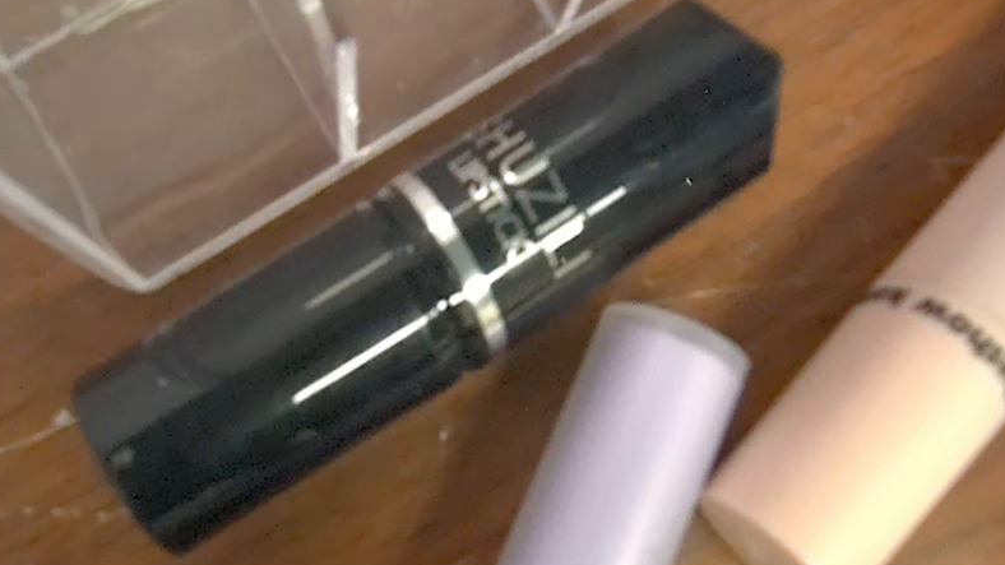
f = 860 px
The physical width of the black tube at (489,241) comes out to 20 millimeters.
The z-distance from the camera to the pink-beige tube at (982,300) is 91 millimeters.
The longest visible dimension of the black tube at (489,241) is 79 millimeters.
